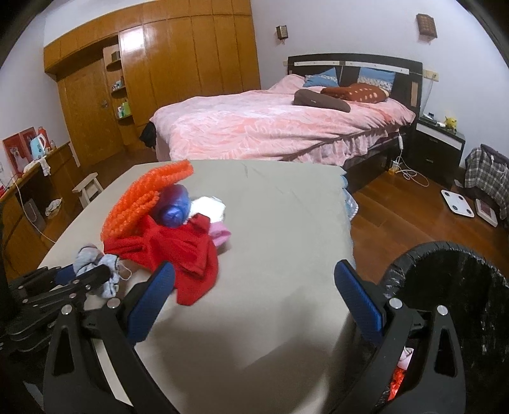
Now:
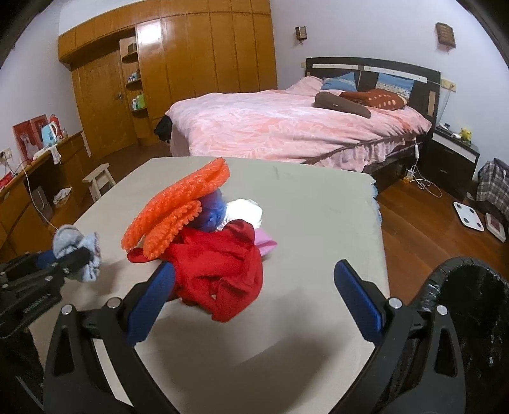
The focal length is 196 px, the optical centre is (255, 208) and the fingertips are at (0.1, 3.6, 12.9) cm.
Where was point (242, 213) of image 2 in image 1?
[203, 209]
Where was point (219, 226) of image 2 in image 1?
[185, 222]
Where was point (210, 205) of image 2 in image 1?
[174, 202]
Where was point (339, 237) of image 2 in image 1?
[301, 228]
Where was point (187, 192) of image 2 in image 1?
[144, 184]
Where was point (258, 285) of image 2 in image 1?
[213, 272]
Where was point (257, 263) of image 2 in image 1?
[210, 251]
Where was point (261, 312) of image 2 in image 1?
[222, 300]
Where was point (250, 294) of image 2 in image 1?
[206, 280]
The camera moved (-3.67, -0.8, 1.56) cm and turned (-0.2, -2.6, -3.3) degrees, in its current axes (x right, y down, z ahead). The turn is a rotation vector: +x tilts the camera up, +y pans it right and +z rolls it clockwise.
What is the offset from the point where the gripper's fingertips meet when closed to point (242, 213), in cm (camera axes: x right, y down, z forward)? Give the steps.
In image 1: (203, 209)
Lens distortion: small
Without the rotation = (203, 209) rotated by (0.2, 2.6, 3.3) degrees = (212, 206)
Disparity in x = 212 - 242 = -30 px
Pixels from centre = 212 - 255 = -43 px
Depth = (focal length × move right - pixels from centre × move ahead) / disparity = (196 × (-3.67) - (-43) × 1.56) / (-30) = (-719.32 - (-67.08)) / (-30) = -652.24 / (-30) = 21.7 cm
Right of the camera = (x - centre x) × depth / focal length = (242 - 255) × 21.7 / 196 = -1.4 cm
Down from the camera = (y - centre y) × depth / focal length = (213 - 208) × 21.7 / 196 = 0.6 cm
Offset = (right, down, depth) - fingertips = (-1.4, 0.6, 21.7) - (0.1, 3.6, 12.9) = (-1.5, -3.0, 8.8) cm
If I closed now, would that point be between the fingertips? no
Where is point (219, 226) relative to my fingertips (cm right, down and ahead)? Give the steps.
In image 1: (185, 222)
Lens distortion: too large to triangulate
Depth by eye ≈ 21.1 cm
Right of the camera = (x - centre x) × depth / focal length = (219 - 255) × 21.1 / 196 = -3.9 cm
Down from the camera = (y - centre y) × depth / focal length = (226 - 208) × 21.1 / 196 = 1.9 cm
Offset = (right, down, depth) - fingertips = (-3.9, 1.9, 21.1) - (0.1, 3.6, 12.9) = (-4.0, -1.7, 8.2) cm
If I closed now, would that point be between the fingertips? no
